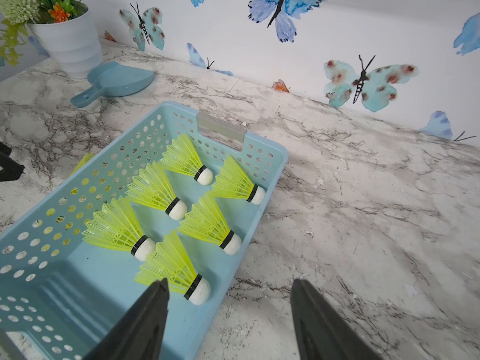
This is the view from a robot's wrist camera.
Could you work out how far sideways the hand has to go to line up with the shuttlecock located at x=167, y=263? A rough figure will do. Write numbers in words. Answer: left: seven centimetres
How far off is the shuttlecock located at x=167, y=263 from whoever took this picture? A rough figure will do. Write numbers in words. Answer: twenty-three centimetres
